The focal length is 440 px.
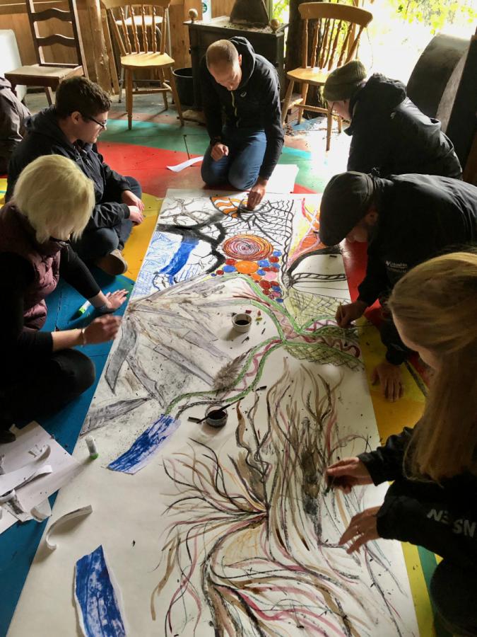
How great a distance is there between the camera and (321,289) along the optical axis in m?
2.24

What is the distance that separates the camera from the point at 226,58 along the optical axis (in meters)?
2.49

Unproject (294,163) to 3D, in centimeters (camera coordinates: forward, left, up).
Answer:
(355, -45, 124)

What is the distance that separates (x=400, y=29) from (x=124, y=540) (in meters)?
4.90

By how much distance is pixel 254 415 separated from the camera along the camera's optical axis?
1.63 m

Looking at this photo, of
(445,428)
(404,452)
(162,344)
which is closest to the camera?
(445,428)

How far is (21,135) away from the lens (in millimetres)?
3359

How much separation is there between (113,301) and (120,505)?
1.01 m

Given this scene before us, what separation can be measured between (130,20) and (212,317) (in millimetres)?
4181

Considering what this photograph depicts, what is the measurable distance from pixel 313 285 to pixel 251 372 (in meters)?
0.69

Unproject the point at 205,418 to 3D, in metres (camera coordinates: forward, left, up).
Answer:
(1.61, 0.12, -0.36)

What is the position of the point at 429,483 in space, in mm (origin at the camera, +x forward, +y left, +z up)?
(1076, -462, -399)

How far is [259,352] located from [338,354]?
1.10 ft

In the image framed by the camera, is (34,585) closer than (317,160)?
Yes

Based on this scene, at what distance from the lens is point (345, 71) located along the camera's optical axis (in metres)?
2.35

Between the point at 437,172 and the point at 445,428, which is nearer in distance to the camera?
the point at 445,428

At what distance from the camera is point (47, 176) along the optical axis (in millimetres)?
1460

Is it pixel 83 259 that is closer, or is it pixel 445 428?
pixel 445 428

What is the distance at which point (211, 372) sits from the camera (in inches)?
70.3

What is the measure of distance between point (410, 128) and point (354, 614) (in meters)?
2.17

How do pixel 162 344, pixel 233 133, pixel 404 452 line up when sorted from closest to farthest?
pixel 404 452, pixel 162 344, pixel 233 133

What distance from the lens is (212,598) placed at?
1.17 metres

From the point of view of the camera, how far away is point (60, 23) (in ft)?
16.6
